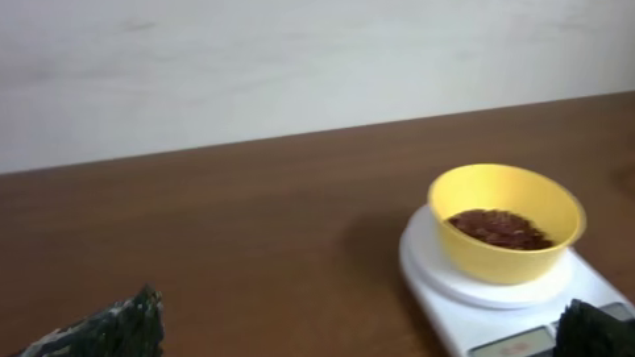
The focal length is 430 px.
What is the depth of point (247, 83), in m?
0.581
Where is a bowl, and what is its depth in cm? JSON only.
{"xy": [485, 185], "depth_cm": 39.9}
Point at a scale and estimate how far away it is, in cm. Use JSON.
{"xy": [493, 320], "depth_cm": 32.0}
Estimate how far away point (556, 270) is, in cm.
34.7
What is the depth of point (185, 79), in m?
0.553
